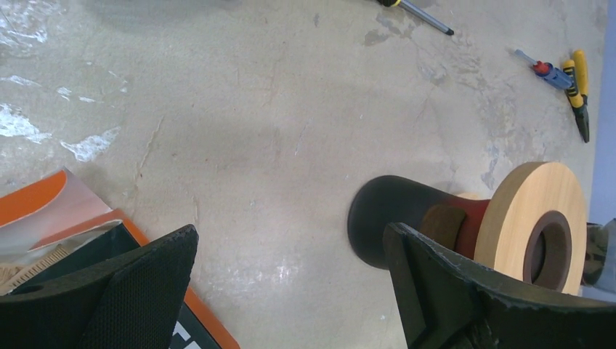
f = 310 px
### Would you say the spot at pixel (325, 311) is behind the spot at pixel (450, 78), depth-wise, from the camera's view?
Nope.

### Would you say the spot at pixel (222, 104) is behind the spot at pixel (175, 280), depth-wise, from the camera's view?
Yep.

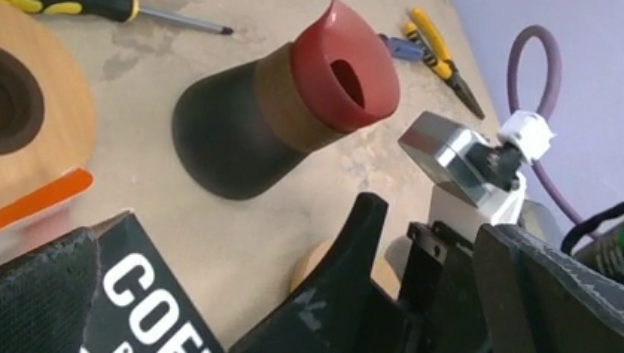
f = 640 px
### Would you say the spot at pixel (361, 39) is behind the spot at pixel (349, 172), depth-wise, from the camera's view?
Nope.

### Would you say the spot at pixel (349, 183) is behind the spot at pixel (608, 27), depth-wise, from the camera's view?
Nope.

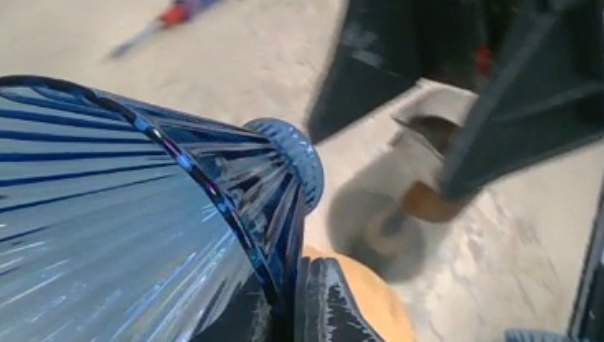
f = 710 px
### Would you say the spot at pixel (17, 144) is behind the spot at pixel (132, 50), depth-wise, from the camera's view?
Nope.

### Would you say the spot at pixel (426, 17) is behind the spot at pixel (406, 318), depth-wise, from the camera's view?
Nope.

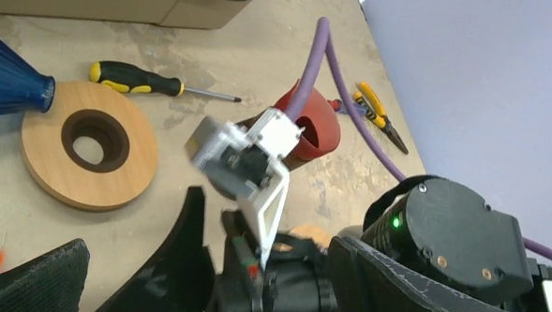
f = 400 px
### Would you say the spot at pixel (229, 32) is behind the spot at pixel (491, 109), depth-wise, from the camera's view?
Nope.

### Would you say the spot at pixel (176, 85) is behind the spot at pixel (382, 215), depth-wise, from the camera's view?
Yep.

